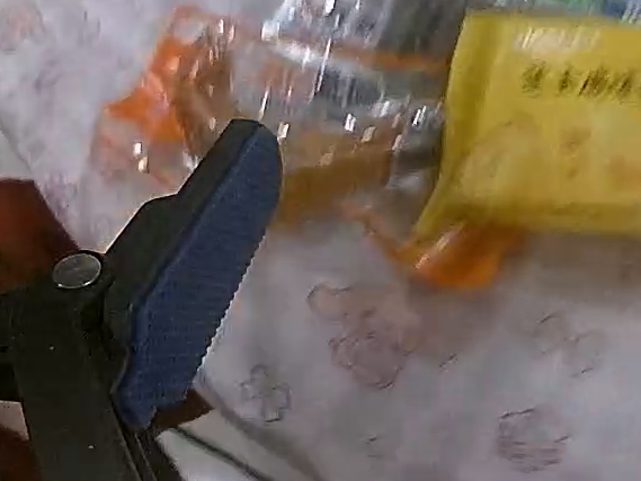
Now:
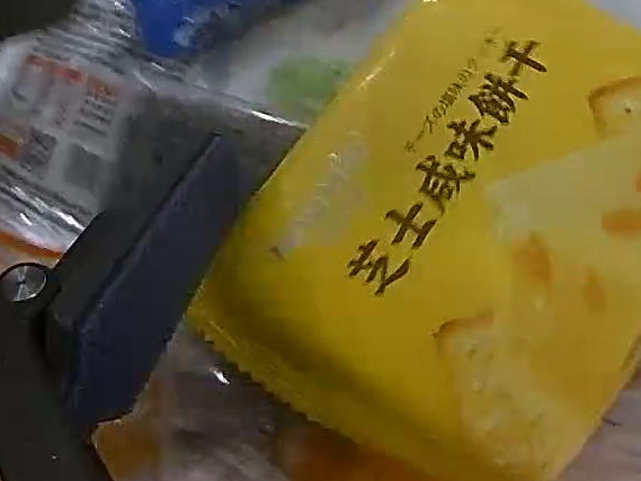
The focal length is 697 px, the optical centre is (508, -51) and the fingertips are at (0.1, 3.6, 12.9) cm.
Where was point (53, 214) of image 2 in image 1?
[341, 47]
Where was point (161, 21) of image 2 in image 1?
out of view
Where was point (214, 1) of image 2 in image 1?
out of view
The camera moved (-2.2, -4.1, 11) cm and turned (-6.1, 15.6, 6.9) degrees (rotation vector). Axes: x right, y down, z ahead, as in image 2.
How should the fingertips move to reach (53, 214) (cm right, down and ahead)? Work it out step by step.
Match in image 1: (341, 47)
Lens distortion: too large to triangulate
Estimated depth ≈ 13.3 cm
Right of the camera ≈ -11.0 cm
Down from the camera ≈ 6.4 cm
From the fingertips = (right, down, depth) − fingertips = (-11.0, 6.4, 13.3) − (0.1, 3.6, 12.9) = (-11.1, 2.8, 0.4) cm
Would the fingertips close on that exact spot? no
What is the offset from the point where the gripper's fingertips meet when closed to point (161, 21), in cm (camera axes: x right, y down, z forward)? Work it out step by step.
Match in image 1: out of view, so can't triangulate
Estimated depth ≈ 15.5 cm
Right of the camera ≈ -8.5 cm
Down from the camera ≈ 1.8 cm
From the fingertips = (right, down, depth) − fingertips = (-8.5, 1.8, 15.5) − (0.1, 3.6, 12.9) = (-8.6, -1.8, 2.6) cm
Would the fingertips close on that exact spot? no
